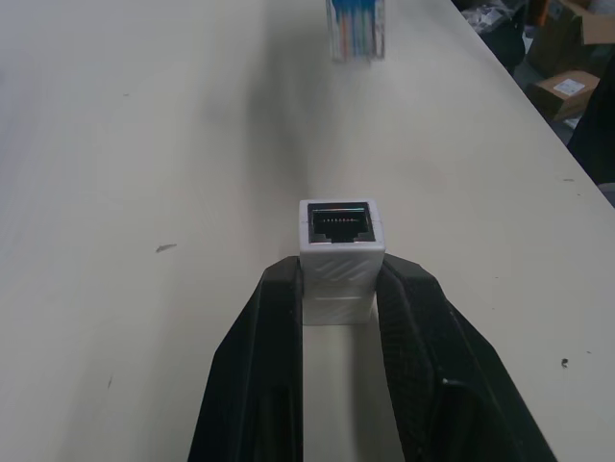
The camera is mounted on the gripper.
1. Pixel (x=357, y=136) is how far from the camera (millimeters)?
169 millimeters
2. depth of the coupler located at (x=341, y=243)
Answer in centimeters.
8.8 centimeters
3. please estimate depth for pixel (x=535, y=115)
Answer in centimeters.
18.5 centimeters
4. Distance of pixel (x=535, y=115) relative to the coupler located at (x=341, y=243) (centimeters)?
15.6 centimeters
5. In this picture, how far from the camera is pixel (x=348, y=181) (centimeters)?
14.9 centimeters
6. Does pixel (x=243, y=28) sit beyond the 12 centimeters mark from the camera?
Yes
